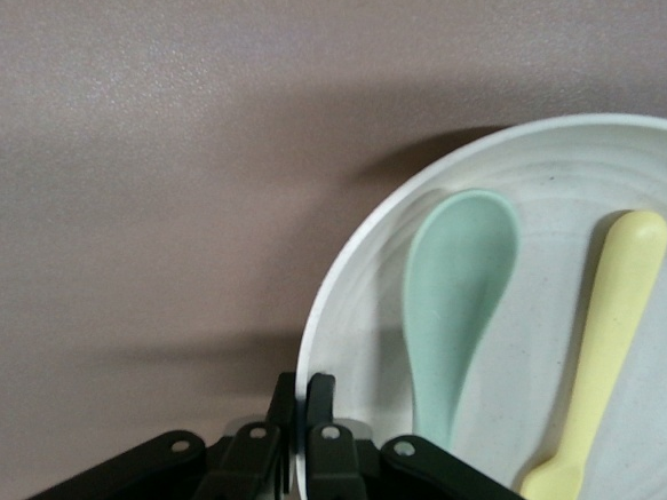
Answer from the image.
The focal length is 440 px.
What's the distance from my viewpoint to the spot at (394, 450)?
=> around 4.4 inches
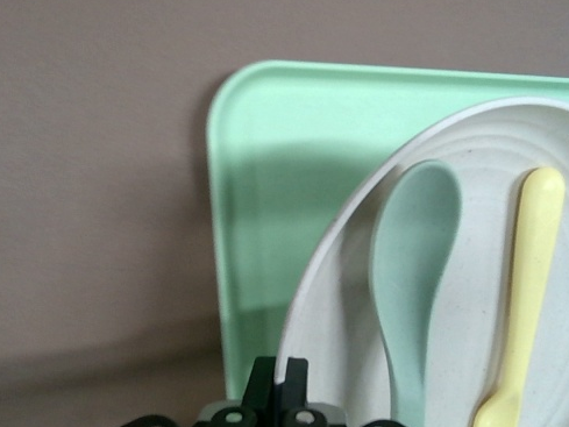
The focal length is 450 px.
What's the distance from my viewpoint to the spot at (442, 223)?
=> around 5.9 inches
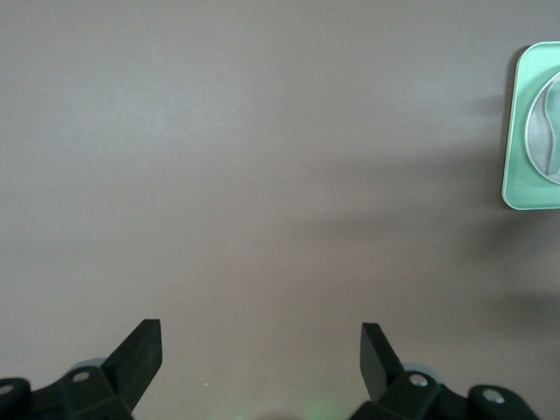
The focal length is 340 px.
What's the distance from my viewpoint to the spot at (486, 17)?
=> around 20.6 inches
